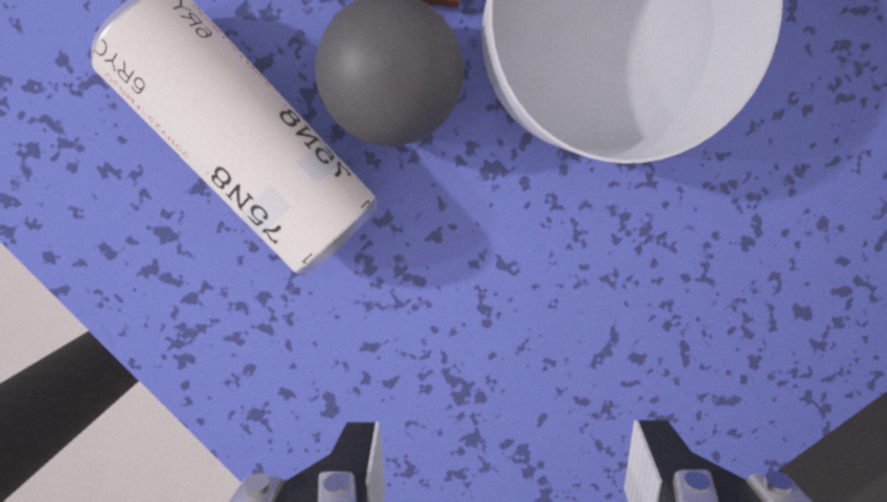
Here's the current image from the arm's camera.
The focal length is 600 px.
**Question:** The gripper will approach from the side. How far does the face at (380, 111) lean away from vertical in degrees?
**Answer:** 54 degrees

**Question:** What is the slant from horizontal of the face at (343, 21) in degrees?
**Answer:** 52 degrees

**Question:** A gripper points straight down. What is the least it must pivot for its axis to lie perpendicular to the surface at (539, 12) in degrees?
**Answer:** 0 degrees

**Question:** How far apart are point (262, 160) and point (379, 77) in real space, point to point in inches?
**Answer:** 2.5 inches

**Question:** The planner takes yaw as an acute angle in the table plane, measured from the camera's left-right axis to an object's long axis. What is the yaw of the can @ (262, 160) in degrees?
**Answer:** 48 degrees

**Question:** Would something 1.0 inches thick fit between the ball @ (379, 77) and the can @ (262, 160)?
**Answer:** no

